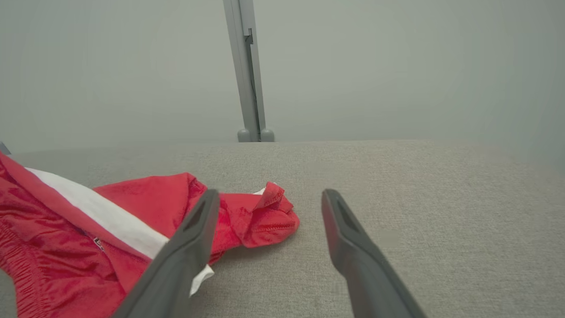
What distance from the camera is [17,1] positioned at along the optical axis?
1.985 ft

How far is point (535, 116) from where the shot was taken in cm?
66.9

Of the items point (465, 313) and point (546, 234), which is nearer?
point (465, 313)

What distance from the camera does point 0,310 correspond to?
7.43 inches

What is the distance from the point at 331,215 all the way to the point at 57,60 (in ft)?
3.077

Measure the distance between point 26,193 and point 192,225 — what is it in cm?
21.9

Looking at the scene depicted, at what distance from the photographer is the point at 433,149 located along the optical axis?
0.393 meters

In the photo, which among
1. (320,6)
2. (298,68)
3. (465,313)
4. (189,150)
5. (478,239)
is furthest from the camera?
(298,68)

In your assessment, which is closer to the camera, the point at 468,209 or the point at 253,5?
the point at 468,209

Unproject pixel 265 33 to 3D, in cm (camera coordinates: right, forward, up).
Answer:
(-4.3, 62.1, 30.0)

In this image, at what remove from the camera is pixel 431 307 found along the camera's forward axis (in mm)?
188

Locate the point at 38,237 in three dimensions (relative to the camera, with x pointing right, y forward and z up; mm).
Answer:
(-189, 177, -60)

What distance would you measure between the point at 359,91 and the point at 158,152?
1.666 ft

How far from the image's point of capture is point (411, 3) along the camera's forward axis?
0.567m

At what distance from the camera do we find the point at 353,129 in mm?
733

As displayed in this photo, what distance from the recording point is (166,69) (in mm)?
684

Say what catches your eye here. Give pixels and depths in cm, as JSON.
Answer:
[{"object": "garment", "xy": [64, 215], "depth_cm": 18.9}]

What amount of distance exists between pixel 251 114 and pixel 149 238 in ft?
1.957
